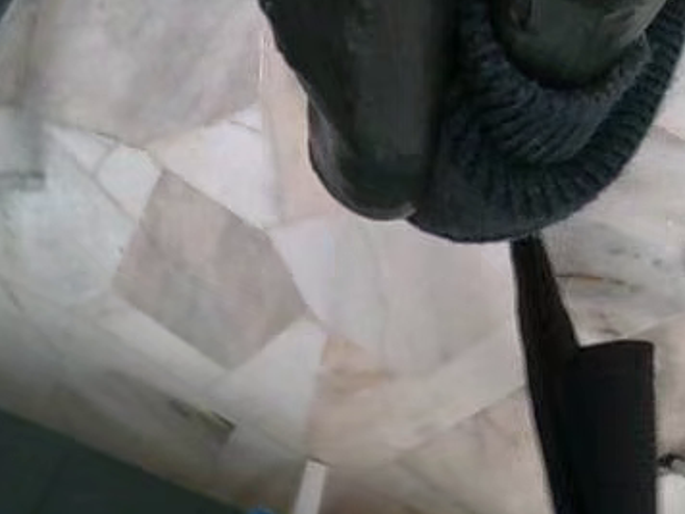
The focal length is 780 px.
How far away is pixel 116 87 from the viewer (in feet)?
3.346

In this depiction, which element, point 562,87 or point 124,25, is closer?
point 562,87

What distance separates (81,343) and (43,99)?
331mm

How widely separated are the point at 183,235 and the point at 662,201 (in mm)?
610

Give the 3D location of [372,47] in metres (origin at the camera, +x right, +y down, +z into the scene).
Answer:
(0.002, -0.016, 0.060)

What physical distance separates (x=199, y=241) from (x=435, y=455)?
15.96 inches

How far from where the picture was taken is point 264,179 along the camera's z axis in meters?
1.024

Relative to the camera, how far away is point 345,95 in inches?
2.51

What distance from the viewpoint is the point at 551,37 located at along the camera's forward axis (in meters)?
0.060

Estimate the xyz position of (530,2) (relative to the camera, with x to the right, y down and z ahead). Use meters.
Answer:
(0.014, -0.019, 0.058)

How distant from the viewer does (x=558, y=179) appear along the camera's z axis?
76 millimetres

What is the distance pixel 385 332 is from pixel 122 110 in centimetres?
45.1

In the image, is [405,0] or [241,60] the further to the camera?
[241,60]

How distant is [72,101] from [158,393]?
0.403 m

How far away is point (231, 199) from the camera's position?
3.425ft

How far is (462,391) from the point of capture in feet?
3.176

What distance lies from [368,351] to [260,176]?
0.876ft

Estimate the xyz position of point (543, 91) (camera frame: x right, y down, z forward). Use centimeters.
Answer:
(1.7, -1.4, 6.3)

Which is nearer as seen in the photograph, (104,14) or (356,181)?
(356,181)

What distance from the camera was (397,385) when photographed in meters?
0.974

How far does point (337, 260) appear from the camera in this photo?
988mm
